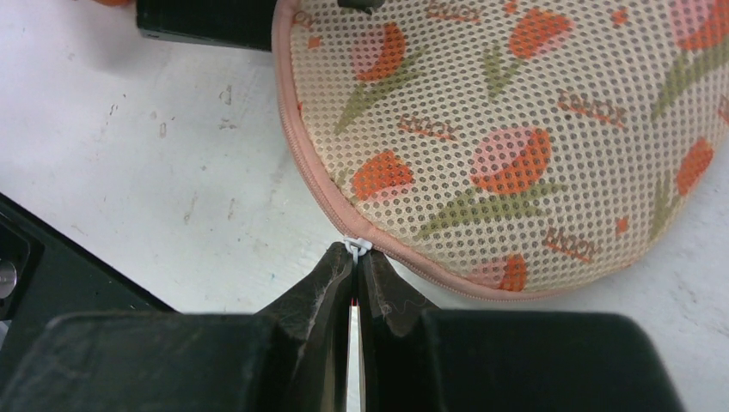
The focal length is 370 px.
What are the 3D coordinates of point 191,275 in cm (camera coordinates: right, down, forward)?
(-11.3, 4.6, 24.7)

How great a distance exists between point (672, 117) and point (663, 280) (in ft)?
0.233

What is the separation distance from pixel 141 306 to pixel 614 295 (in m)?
0.284

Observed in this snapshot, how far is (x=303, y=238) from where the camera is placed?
0.220 meters

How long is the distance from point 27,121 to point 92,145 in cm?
9.9

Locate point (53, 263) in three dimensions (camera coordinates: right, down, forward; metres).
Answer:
(-0.249, 0.047, 0.298)

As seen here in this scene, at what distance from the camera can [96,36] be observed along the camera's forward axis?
1.039 feet

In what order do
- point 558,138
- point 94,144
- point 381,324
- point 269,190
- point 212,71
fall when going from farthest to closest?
point 94,144
point 212,71
point 269,190
point 558,138
point 381,324

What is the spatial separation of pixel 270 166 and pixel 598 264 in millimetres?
181

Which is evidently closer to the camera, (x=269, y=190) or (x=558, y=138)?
(x=558, y=138)

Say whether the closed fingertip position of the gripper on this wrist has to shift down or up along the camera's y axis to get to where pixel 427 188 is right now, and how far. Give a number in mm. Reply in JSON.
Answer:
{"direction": "up", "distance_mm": 24}

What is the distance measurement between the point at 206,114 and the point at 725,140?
0.928 feet

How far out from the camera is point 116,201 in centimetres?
28.1

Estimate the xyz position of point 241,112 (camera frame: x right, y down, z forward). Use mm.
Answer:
(-80, -62, 248)

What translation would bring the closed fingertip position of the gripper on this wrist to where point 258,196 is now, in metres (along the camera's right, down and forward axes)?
(-0.062, -0.024, 0.085)

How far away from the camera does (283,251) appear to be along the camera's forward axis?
22.4cm

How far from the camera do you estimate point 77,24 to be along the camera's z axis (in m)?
0.329

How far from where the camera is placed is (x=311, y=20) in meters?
0.155

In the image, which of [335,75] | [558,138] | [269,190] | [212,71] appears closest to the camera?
[558,138]

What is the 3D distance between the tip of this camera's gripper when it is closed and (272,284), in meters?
0.094

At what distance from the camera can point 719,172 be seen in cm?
15.4

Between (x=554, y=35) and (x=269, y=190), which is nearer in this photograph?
(x=554, y=35)

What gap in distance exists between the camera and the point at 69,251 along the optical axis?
294mm

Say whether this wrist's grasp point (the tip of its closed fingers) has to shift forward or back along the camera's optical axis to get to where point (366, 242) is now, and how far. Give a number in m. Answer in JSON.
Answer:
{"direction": "back", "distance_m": 0.022}

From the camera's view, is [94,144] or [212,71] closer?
[212,71]

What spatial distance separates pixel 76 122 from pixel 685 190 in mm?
406

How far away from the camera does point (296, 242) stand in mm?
221
